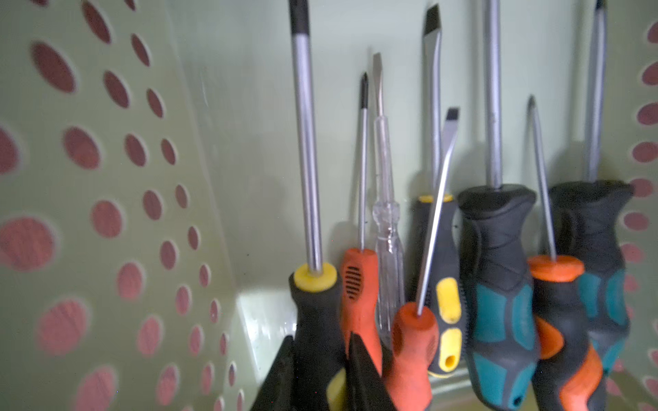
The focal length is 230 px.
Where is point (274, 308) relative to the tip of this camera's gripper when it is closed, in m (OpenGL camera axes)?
(-0.027, 0.000, -0.027)

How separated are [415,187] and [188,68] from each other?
0.114 m

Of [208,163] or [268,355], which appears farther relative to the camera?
[268,355]

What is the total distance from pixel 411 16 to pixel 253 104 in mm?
78

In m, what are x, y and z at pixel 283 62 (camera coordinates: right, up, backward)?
(-0.018, 0.059, -0.100)

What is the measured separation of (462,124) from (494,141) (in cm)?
1.7

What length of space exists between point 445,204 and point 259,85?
0.321 ft

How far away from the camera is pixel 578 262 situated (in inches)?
4.21

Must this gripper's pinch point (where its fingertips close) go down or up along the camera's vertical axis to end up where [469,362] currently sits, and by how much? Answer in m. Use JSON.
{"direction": "down", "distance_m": 0.023}

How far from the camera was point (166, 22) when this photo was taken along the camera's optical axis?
0.298ft

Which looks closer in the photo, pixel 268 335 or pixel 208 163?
pixel 208 163

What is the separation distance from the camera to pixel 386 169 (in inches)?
4.38

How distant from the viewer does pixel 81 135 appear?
53mm

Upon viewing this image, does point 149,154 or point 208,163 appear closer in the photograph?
point 149,154

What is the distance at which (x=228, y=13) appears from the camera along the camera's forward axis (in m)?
0.094

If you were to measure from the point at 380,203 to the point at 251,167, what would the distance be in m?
0.064

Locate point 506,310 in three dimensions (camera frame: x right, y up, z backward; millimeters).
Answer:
(82, -43, -104)

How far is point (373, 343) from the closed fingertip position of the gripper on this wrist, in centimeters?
2.9

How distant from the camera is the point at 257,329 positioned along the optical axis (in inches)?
4.88

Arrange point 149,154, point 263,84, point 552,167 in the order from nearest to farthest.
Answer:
1. point 149,154
2. point 263,84
3. point 552,167

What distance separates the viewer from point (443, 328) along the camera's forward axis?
10.8 cm

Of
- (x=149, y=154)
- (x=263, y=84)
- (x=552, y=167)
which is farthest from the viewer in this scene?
(x=552, y=167)

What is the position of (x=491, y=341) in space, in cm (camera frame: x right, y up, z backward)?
(7.7, -5.8, -10.7)

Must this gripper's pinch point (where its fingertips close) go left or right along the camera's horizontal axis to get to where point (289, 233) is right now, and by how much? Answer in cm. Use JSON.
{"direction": "left", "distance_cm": 1.8}

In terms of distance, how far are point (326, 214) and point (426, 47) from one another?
0.085m

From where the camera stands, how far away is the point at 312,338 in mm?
72

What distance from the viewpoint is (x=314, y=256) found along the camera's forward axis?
7.4 centimetres
